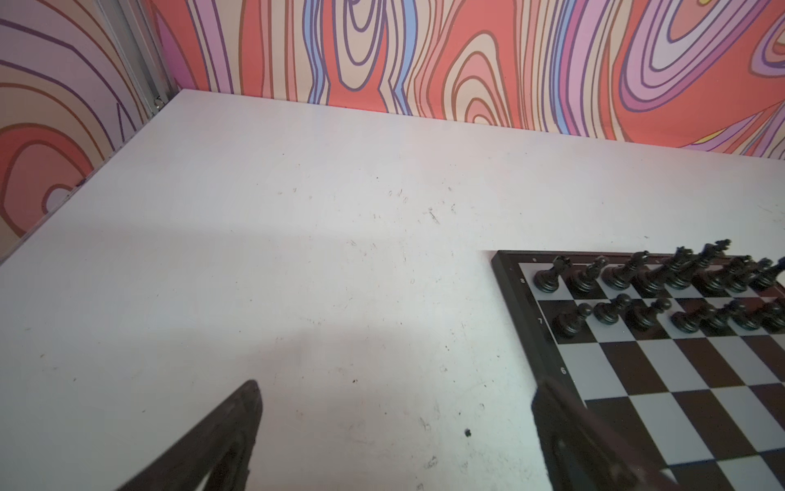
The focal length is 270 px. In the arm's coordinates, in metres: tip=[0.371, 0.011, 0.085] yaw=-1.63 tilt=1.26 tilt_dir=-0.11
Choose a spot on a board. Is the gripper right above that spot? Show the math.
Board: pixel (685, 393)
Going straight down, the gripper lands at: (370, 450)
Gap right in the image ≈ 0.199 m
Gap up in the image ≈ 0.029 m
Image right, in the arm's axes = (cos(yaw), sin(yaw)) = (cos(-1.63), sin(-1.63)) = (-0.059, -0.998)
Image up, in the arm's axes = (-sin(yaw), cos(yaw)) = (0.998, -0.059)
Move = gap right × image right + gap up × image up = 0.199 × (-0.059, -0.998) + 0.029 × (0.998, -0.059) = (0.017, -0.200) m
Goal = tip + move = (0.371, 0.011) + (0.017, -0.200) = (0.388, -0.189) m
Distance to move = √(0.017² + (-0.200)²) = 0.201 m
Lined up (within 0.02 m)? 0.201 ≥ 0.02, so no
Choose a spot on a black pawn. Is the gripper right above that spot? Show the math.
Black pawn: pixel (606, 311)
Going straight down, the gripper lands at: (370, 450)
Gap right in the image ≈ 0.164 m
Gap up in the image ≈ 0.076 m
Image right, in the arm's axes = (cos(yaw), sin(yaw)) = (cos(-1.63), sin(-1.63)) = (-0.059, -0.998)
Image up, in the arm's axes = (-sin(yaw), cos(yaw)) = (0.998, -0.059)
Move = gap right × image right + gap up × image up = 0.164 × (-0.059, -0.998) + 0.076 × (0.998, -0.059) = (0.066, -0.168) m
Goal = tip + move = (0.371, 0.011) + (0.066, -0.168) = (0.437, -0.157) m
Distance to move = √(0.066² + (-0.168)²) = 0.180 m
Lined up (within 0.02 m)? 0.180 ≥ 0.02, so no
